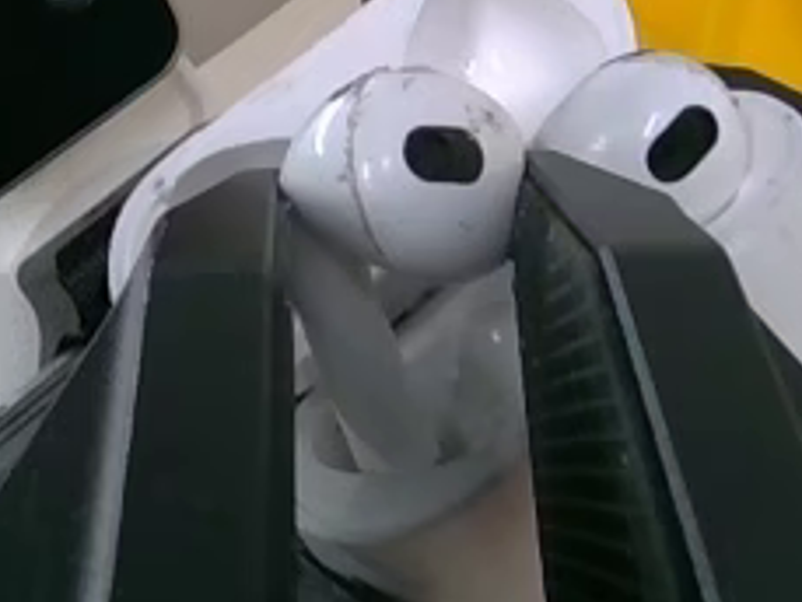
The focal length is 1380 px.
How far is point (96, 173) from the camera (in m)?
0.19
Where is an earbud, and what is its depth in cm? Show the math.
Position in the image: (404, 173)
Edges: (296, 142), (514, 196)
Apparent span = √((514 - 296)² + (196 - 142)²) = 225 px
Real span ≈ 1.6 cm
Distance from the camera = focal length × real span / apparent span = 1380 × 1.6 / 225 = 9.8 cm
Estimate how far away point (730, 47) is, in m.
0.33
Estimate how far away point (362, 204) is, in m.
0.10
